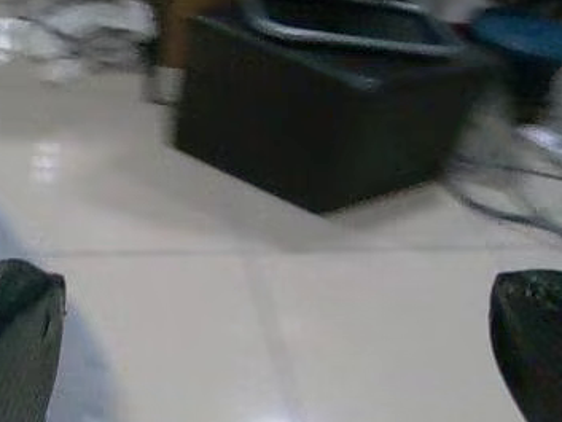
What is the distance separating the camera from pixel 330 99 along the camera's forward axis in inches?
42.33

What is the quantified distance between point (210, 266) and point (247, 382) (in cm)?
22.2

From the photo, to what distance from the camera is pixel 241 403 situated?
89.9cm

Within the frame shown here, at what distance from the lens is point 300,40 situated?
107.9cm

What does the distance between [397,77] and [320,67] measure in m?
0.129

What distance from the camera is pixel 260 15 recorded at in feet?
3.637

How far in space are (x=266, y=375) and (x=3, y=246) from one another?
1.453 ft

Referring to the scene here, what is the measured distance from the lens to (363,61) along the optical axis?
3.577 ft

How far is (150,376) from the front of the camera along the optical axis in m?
0.896

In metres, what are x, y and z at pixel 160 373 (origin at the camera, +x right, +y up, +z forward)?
(-0.174, -0.234, 0.904)

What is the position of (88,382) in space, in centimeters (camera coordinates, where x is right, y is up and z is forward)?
(-23.3, -20.8, 75.3)

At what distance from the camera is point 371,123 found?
1.104 m

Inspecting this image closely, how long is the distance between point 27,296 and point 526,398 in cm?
7.3

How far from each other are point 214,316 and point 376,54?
0.517 metres

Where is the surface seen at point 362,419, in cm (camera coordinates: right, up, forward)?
(11.6, -30.1, 92.3)

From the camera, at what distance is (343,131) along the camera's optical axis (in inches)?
43.17

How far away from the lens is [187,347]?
94.4cm
